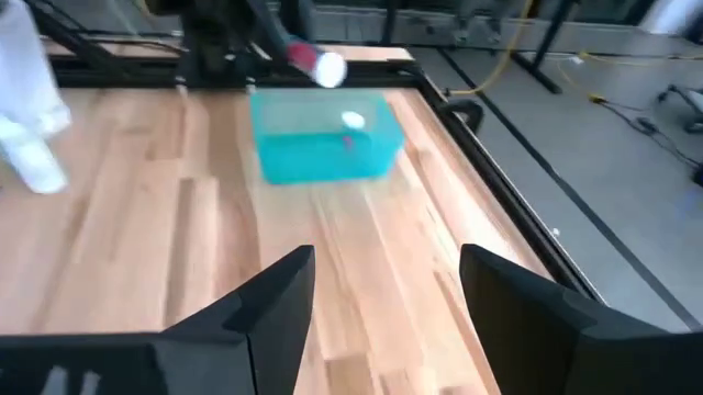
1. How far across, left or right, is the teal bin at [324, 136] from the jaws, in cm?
left 5 cm
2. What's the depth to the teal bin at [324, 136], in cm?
around 42 cm
